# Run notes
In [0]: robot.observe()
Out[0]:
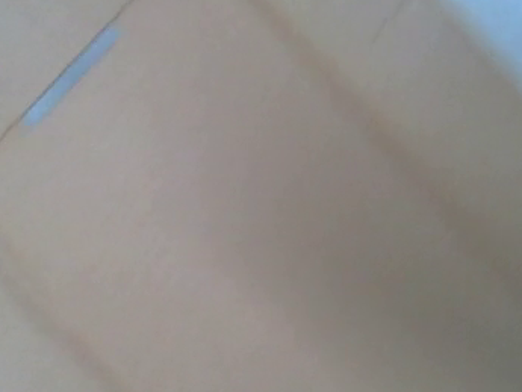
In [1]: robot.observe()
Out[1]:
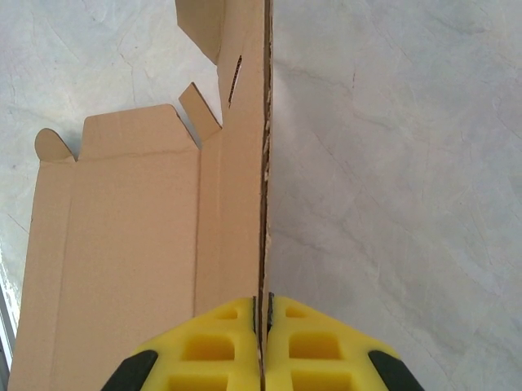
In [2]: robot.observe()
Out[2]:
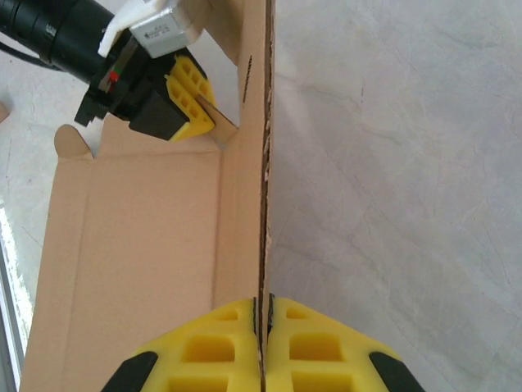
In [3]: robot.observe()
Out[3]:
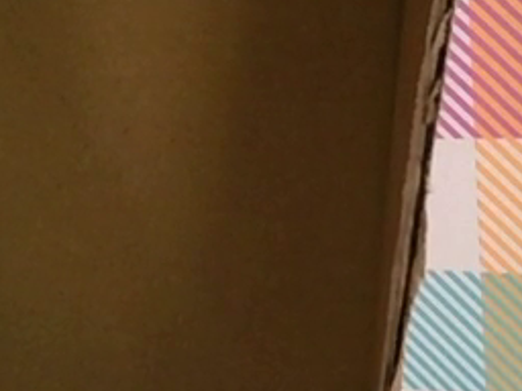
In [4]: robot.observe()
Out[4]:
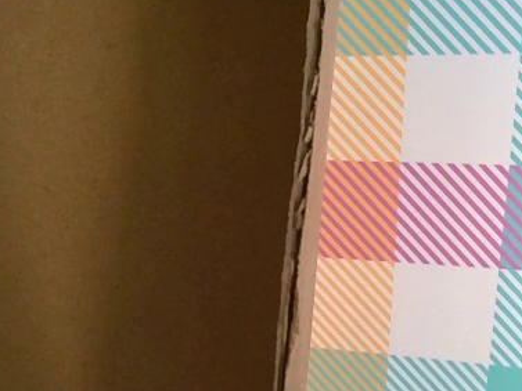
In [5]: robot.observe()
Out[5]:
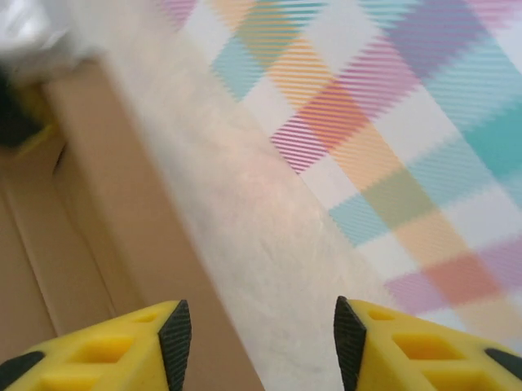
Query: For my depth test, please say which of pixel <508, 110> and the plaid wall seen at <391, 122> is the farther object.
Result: plaid wall seen at <391, 122>
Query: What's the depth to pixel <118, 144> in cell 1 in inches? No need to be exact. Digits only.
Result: 14
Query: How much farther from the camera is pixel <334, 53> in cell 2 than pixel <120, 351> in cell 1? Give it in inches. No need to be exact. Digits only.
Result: 2
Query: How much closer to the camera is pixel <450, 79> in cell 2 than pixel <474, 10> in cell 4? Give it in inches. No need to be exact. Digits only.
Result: 4
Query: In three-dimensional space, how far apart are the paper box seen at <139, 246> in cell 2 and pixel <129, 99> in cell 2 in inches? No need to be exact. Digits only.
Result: 6
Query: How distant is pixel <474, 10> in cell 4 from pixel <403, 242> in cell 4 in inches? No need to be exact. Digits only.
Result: 8
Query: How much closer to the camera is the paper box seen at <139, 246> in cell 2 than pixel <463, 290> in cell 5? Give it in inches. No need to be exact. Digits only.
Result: 9
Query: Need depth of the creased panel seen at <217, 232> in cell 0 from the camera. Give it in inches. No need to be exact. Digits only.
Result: 10
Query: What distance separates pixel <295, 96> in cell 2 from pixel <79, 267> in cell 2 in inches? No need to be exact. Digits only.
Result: 12
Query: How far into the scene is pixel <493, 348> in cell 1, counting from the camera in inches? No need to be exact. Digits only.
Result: 11
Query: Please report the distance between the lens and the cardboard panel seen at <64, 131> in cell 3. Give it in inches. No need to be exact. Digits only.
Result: 5
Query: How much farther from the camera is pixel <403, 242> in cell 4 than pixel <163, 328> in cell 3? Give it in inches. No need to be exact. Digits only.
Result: 13
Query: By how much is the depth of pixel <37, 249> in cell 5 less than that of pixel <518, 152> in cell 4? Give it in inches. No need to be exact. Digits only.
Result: 6
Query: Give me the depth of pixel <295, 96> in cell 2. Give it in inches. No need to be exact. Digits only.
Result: 14
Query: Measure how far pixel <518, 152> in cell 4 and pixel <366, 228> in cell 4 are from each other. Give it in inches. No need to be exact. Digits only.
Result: 5
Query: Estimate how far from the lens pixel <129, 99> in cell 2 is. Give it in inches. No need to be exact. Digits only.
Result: 10
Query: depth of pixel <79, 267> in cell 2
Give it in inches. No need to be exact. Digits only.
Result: 13
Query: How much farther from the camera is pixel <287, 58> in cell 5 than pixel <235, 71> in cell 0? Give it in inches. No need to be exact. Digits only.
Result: 11
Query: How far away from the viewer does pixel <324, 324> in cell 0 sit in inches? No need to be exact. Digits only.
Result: 10
